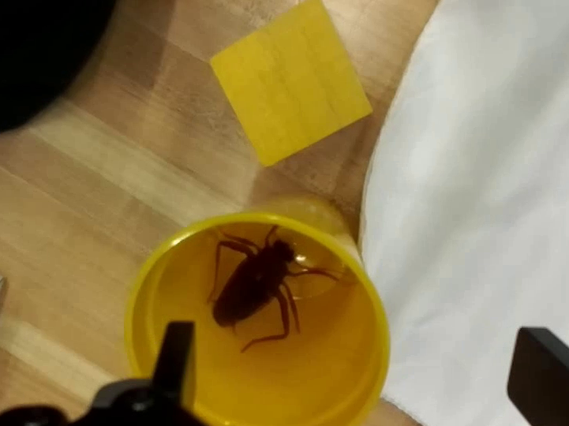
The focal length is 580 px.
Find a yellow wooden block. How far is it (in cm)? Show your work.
Pixel: (286, 76)
Edges: (235, 110), (347, 52)
Span in pixels = √((347 - 235)² + (110 - 52)²) = 126 px
Actual span ≈ 5.0 cm
Depth = focal length · actual span / span in pixels = 580 · 5.0 / 126 = 23.0 cm
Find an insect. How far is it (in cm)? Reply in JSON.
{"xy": [255, 286], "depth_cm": 27.2}
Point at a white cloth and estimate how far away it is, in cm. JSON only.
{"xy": [560, 207], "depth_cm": 26.7}
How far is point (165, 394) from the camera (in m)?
0.120
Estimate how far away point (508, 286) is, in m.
0.282
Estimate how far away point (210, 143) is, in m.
0.296
